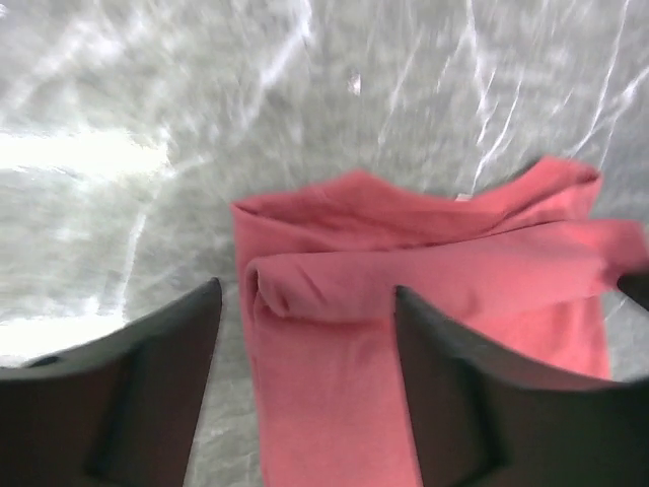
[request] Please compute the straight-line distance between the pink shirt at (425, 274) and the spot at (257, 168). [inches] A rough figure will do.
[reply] Approx. 4 inches
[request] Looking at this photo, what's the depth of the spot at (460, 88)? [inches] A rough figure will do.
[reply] Approx. 10 inches
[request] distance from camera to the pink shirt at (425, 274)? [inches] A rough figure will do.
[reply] Approx. 9 inches
